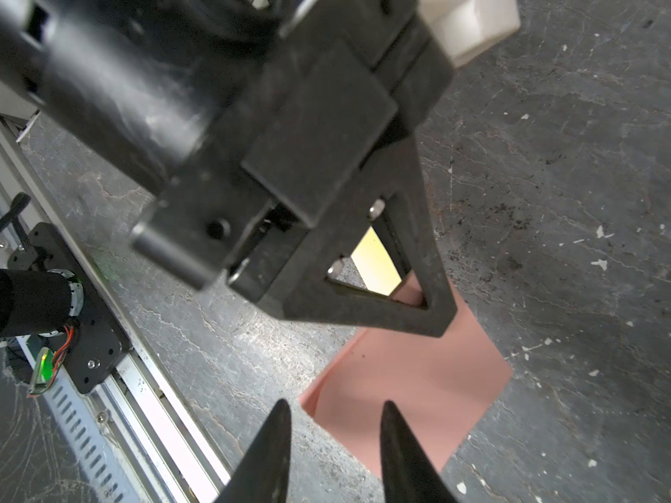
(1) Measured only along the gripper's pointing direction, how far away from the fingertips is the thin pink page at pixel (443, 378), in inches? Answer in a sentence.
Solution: In the gripper's forward direction, the gap from the tips to the thin pink page at pixel (443, 378) measures 1.0 in.
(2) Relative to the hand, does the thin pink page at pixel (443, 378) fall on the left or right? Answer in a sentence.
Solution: Horizontally, the thin pink page at pixel (443, 378) is offset from the gripper to the right.
